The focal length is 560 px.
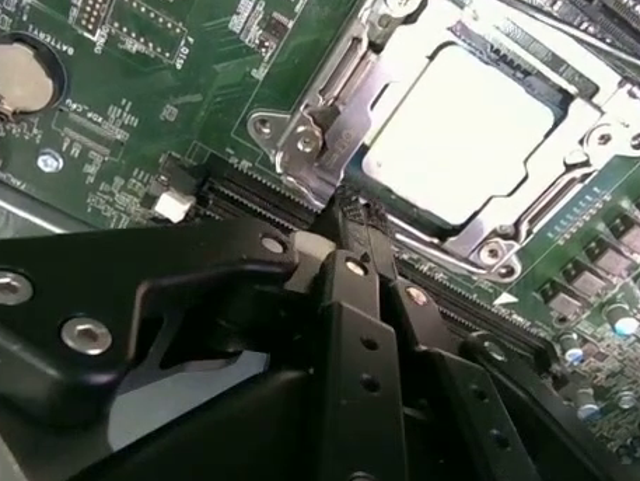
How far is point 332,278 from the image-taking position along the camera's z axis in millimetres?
111

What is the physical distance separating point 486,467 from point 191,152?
5.04 inches

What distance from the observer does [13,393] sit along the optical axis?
0.066 m

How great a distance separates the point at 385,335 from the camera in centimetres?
9.7

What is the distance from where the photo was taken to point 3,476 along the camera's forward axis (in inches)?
2.49

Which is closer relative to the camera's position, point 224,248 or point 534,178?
point 224,248

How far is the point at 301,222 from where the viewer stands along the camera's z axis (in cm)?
18.0

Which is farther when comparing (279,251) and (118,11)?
(118,11)

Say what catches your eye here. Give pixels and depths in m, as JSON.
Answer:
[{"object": "coin battery", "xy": [17, 76], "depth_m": 0.154}, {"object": "cpu cover", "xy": [537, 209], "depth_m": 0.170}]

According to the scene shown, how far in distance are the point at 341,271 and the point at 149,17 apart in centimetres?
9.0

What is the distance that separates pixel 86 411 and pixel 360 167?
116mm

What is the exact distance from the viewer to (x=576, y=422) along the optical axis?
103mm

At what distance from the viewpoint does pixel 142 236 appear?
0.094 meters

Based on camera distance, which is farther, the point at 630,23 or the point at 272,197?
the point at 272,197

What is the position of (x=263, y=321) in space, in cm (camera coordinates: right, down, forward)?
(-1.1, 1.6, 10.8)

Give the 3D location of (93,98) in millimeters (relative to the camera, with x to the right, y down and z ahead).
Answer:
(-67, -41, 163)

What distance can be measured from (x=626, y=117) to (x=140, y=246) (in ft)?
0.449

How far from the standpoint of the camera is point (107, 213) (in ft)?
0.604
